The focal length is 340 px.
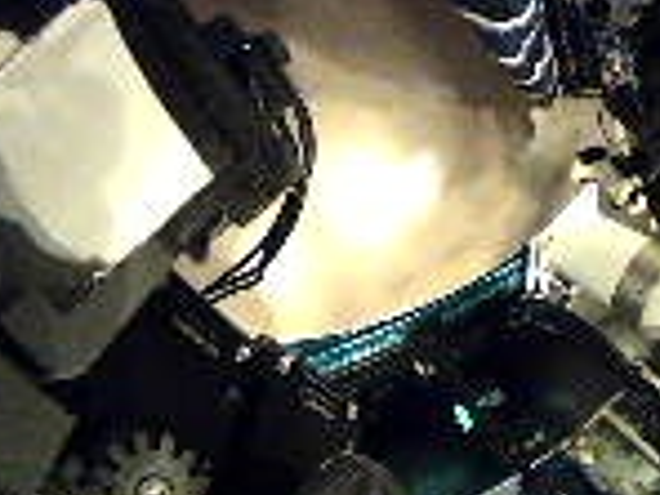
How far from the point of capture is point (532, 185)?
26.4cm

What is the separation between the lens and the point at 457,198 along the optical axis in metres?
0.246

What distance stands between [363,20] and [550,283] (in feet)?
1.486

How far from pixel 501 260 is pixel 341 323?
0.158m

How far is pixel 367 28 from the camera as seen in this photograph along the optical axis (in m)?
0.162

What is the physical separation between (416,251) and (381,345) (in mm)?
186

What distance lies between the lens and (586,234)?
349 millimetres

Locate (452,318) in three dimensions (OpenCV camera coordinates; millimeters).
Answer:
(151, 96, 424)

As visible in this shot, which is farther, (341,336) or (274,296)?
(341,336)

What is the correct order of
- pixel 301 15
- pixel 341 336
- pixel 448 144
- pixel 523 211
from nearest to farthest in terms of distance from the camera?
pixel 301 15, pixel 448 144, pixel 523 211, pixel 341 336

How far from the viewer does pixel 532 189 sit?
26.7 cm

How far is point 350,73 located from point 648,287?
0.364m

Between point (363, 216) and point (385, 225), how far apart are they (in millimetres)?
20

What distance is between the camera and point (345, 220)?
0.229 metres

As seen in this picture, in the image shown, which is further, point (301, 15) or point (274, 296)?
point (274, 296)

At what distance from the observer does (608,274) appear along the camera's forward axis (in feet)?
1.026

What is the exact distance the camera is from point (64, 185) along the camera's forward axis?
0.558ft

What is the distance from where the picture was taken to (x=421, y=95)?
0.634 ft

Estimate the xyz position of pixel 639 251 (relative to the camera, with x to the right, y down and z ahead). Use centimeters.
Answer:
(33.4, 3.3, 28.9)

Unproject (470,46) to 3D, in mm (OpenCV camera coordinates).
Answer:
(93, -127, 182)

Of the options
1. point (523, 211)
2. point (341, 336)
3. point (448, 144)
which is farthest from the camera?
point (341, 336)

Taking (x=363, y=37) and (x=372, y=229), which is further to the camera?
(x=372, y=229)

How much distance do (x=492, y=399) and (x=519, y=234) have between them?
18.1cm
